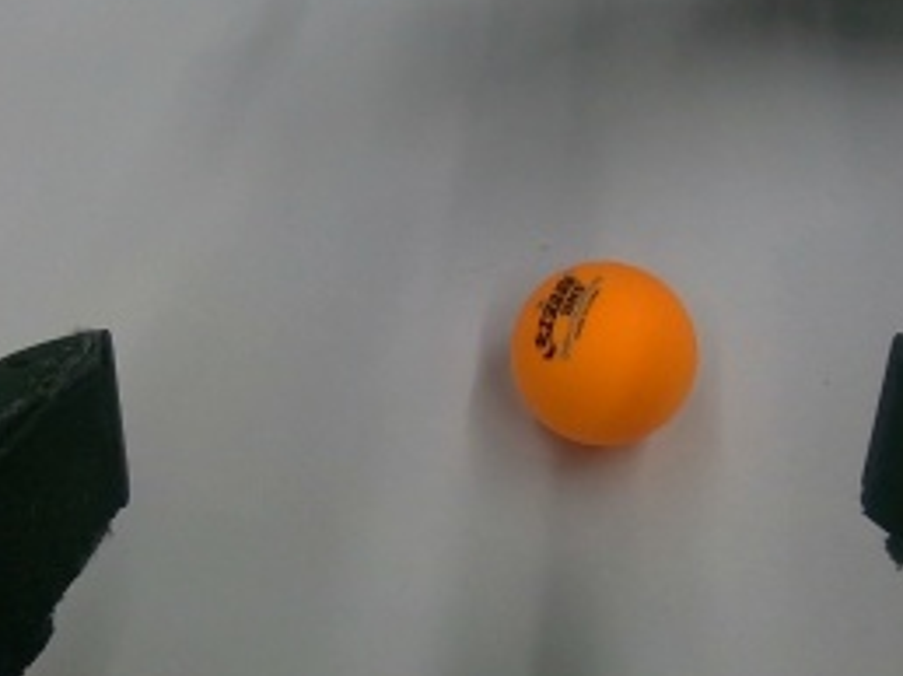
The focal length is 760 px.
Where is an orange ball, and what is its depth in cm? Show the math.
Pixel: (603, 352)
Edge pixels: (539, 287), (667, 416)
Span in pixels = sqrt((667 - 539)^2 + (416 - 287)^2) = 182 px
Actual span ≈ 3.8 cm
Distance = focal length * actual span / span in pixels = 760 * 3.8 / 182 = 15.9 cm
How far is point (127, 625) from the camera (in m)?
0.168
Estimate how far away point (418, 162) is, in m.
0.233
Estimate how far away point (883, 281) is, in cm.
19.7
